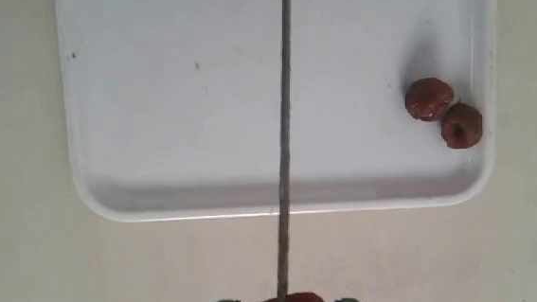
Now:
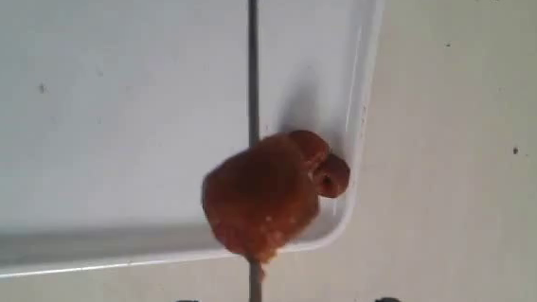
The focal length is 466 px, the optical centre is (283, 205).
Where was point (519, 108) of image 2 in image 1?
out of view
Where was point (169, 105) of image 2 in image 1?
[296, 69]
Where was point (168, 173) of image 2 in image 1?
[299, 130]
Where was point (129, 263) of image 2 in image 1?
[270, 211]
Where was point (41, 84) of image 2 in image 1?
[197, 61]
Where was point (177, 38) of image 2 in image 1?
[300, 10]
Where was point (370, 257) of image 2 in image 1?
[522, 217]
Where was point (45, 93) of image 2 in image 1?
[200, 68]
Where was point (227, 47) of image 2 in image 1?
[344, 12]
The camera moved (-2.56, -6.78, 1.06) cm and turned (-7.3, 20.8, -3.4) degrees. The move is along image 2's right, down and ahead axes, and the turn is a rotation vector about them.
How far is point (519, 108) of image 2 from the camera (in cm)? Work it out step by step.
In image 1: out of view, so can't triangulate
Depth by eye ≈ 37.4 cm
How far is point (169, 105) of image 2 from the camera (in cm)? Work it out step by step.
In image 1: (296, 69)
Lens distortion: small
Without the rotation = (296, 69) rotated by (7.3, -20.8, 3.4) degrees = (128, -13)
Disparity in y = -13 - 105 = -118 px
Pixels from centre = -13 - 205 = -218 px
Depth = (focal length · move down - pixels from centre · move ahead) / disparity = (466 · (-6.78) - (-218) · 1.06) / (-118) = (-3159.48 - (-231.08)) / (-118) = -2928.4 / (-118) = 24.8 cm
